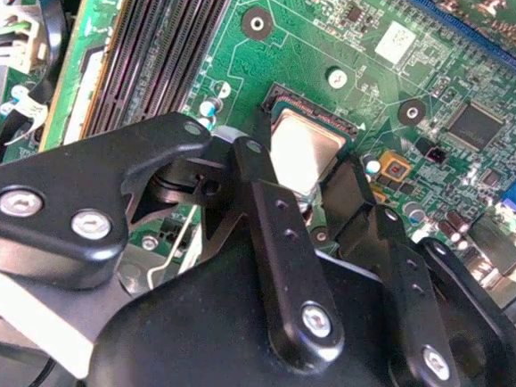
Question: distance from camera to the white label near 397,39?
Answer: About 14.0 cm.

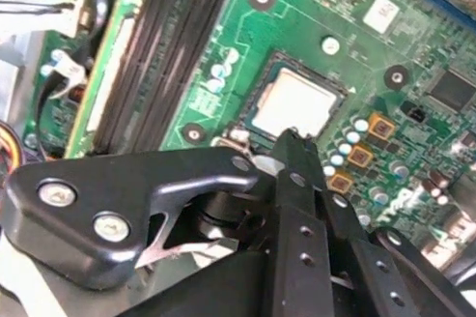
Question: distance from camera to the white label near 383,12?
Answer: About 17.4 cm.

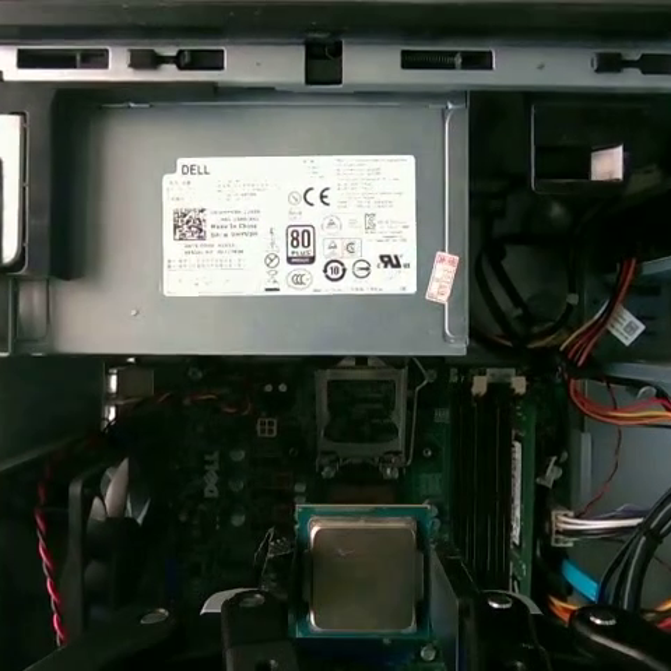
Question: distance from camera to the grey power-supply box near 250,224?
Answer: About 17.1 cm.

